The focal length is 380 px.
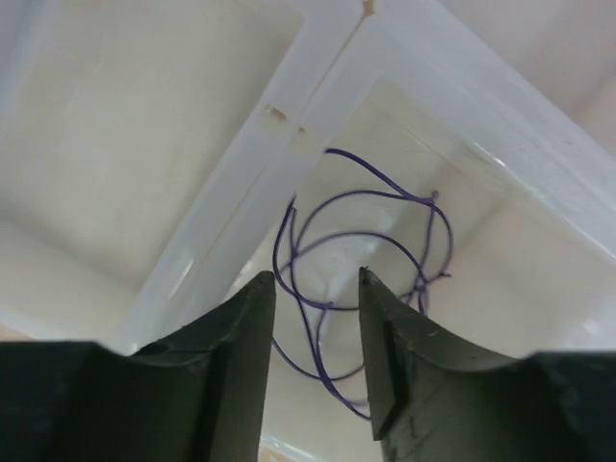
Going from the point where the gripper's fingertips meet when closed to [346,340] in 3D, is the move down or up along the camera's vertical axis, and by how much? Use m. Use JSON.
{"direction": "down", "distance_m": 0.041}

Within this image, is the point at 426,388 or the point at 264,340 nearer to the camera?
the point at 426,388

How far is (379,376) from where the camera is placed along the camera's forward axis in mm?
103

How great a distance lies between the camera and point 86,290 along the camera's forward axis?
0.19 meters

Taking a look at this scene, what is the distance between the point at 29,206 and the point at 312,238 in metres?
0.14

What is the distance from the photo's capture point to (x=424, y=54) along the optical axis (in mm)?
95

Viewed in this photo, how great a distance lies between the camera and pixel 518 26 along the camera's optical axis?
158 millimetres

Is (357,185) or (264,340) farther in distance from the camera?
(357,185)

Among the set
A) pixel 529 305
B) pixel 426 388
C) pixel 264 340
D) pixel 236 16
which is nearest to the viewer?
pixel 426 388

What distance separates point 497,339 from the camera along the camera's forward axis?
215 mm

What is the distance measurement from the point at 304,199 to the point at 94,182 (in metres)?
0.10

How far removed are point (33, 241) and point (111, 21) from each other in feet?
0.36

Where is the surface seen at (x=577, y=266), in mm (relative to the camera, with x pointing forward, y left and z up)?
(199, -141, -18)

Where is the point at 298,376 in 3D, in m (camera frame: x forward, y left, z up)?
(0.215, 0.008, -0.083)

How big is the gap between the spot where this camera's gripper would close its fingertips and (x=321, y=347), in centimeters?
7.6

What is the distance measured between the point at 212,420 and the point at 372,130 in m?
0.14

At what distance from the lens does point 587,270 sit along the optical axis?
0.658 feet

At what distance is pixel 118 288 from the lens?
19.3cm

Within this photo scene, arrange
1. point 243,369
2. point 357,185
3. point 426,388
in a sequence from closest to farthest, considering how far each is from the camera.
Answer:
point 426,388
point 243,369
point 357,185

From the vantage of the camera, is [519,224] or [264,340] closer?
[264,340]

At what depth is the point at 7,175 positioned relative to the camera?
0.556 feet

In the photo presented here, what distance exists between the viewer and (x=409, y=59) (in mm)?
95

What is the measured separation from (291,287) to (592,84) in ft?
0.55

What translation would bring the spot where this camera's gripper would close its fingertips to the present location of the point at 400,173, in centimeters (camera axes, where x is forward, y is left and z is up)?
(2.8, -4.0, 4.6)

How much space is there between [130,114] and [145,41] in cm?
3.0

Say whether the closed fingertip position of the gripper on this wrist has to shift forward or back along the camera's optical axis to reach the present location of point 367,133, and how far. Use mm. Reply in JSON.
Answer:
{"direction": "forward", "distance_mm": 21}

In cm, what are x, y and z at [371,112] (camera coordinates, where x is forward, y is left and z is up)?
(16.6, -2.6, 5.3)
